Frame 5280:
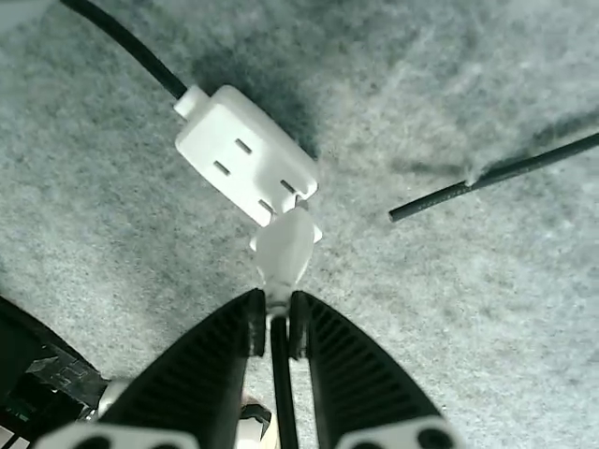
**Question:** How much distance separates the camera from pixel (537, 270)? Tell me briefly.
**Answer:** Pixel (537, 270) has a depth from the camera of 18.7 centimetres.

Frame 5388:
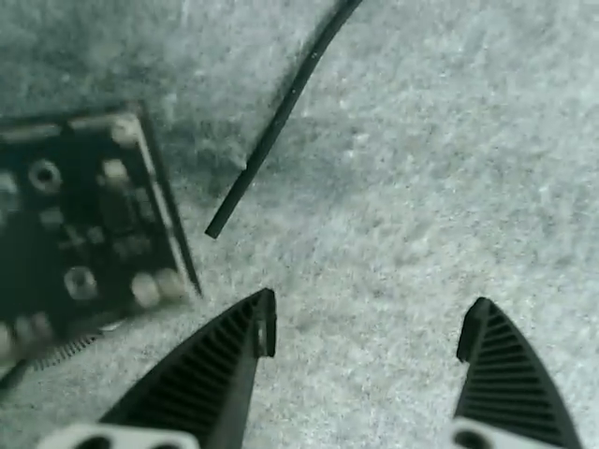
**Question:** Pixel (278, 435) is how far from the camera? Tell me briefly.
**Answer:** The camera's distance to pixel (278, 435) comes out to 19.0 centimetres.

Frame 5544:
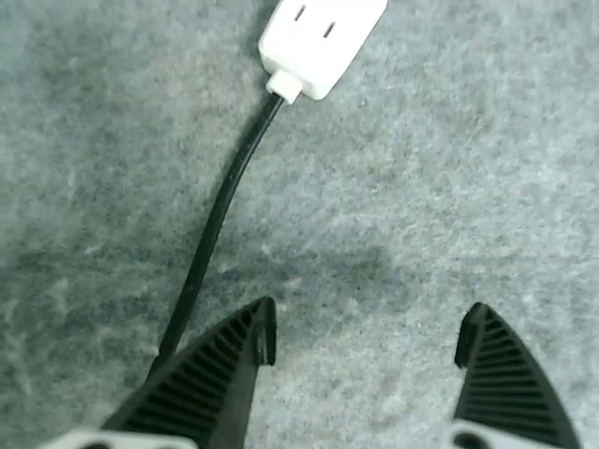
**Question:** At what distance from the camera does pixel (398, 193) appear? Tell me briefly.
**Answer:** The camera sees pixel (398, 193) at a depth of 15.6 centimetres.

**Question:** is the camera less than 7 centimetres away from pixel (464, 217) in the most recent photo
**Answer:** No.

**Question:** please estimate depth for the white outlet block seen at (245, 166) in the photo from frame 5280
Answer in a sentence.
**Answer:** The white outlet block seen at (245, 166) in the photo from frame 5280 lies at roughly 15.0 centimetres from the camera.

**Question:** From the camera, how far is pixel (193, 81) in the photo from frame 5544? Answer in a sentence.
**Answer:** Pixel (193, 81) in the photo from frame 5544 lies at roughly 16.1 centimetres from the camera.

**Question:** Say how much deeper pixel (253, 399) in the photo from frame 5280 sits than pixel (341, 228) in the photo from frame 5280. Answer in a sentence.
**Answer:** The depth of pixel (253, 399) in the photo from frame 5280 exceeds that of pixel (341, 228) in the photo from frame 5280 by 7.4 centimetres.

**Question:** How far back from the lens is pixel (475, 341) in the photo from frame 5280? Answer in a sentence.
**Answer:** Seen from the camera, pixel (475, 341) in the photo from frame 5280 lies at a depth of 21.6 centimetres.

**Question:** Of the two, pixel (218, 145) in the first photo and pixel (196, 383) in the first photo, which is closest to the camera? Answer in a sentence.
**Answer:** Looking at pixel (218, 145) in the first photo and pixel (196, 383) in the first photo, the camera sits closer to pixel (196, 383) in the first photo.

